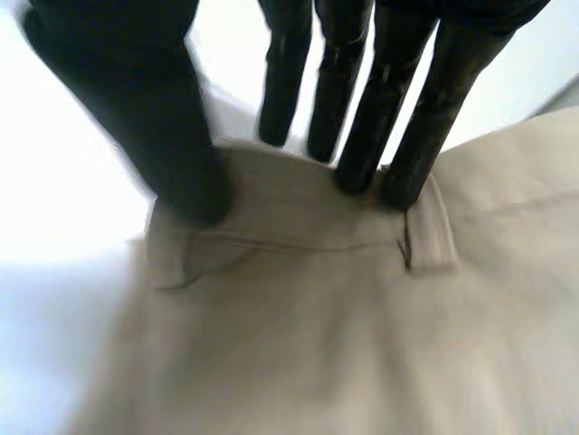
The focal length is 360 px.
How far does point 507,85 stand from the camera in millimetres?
705

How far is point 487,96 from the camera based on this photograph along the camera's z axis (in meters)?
0.717

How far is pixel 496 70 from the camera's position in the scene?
680 mm

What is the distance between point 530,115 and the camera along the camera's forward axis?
76.1 cm

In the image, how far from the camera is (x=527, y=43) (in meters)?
0.651

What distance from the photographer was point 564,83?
0.717 meters

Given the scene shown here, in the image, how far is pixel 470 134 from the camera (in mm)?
775

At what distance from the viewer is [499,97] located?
72.2 cm
